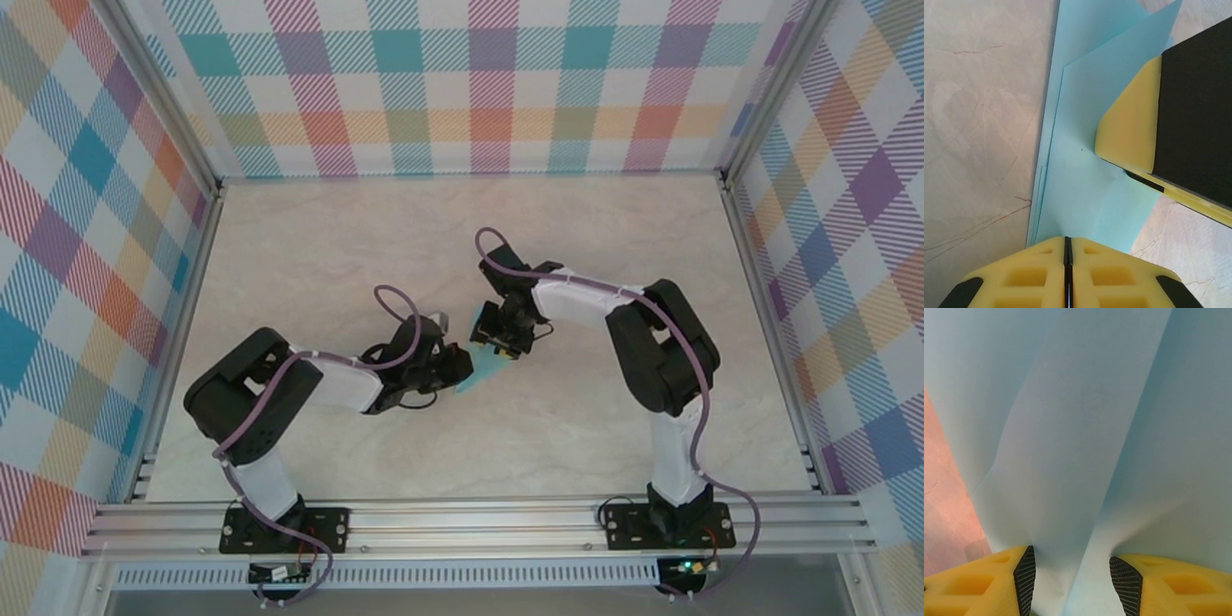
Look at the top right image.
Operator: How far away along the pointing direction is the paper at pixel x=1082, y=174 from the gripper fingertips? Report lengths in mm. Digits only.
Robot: 25
